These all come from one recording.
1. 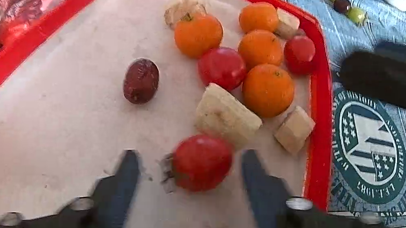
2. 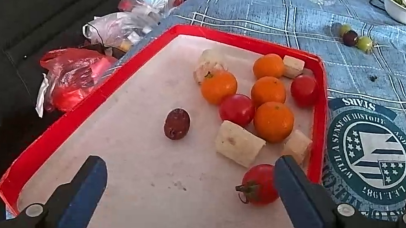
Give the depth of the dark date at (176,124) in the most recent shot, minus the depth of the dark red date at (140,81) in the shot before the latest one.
6.3 cm
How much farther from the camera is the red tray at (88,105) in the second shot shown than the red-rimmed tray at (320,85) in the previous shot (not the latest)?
4.2 cm
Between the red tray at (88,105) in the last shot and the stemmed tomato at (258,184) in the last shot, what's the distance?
16.0 cm
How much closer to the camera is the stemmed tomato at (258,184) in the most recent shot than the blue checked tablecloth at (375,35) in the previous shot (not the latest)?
14.8 cm
